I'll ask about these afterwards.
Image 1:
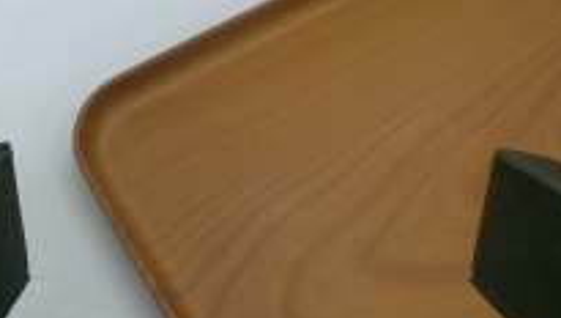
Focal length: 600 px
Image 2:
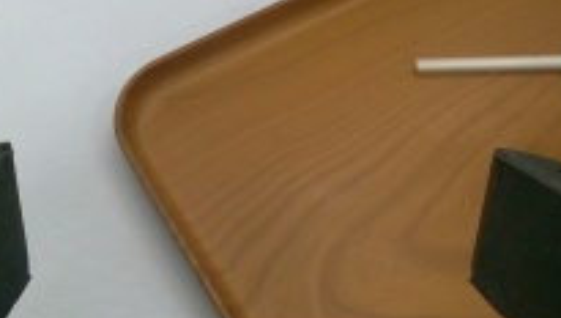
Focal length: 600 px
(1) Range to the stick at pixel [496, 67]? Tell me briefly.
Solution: Depth: 281 millimetres.
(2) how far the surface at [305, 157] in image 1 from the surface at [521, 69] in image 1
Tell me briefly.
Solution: Roughly 108 millimetres.
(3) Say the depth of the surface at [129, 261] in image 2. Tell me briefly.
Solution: Estimated at 225 millimetres.
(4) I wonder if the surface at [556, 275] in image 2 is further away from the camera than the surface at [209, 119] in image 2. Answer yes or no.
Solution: no
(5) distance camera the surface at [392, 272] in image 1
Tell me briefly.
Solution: Roughly 227 millimetres.
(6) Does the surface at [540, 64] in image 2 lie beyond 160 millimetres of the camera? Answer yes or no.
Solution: yes
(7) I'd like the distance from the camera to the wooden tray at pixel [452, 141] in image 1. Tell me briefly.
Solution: 259 millimetres or so.
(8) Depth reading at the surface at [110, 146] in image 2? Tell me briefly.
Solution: Roughly 251 millimetres.
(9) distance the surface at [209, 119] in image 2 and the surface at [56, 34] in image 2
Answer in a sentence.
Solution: The distance is about 92 millimetres.
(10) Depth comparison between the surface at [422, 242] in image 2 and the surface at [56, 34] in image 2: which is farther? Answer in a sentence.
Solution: The surface at [56, 34] in image 2 is more distant.
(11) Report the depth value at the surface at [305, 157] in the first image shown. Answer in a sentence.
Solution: It's roughly 251 millimetres from the lens.
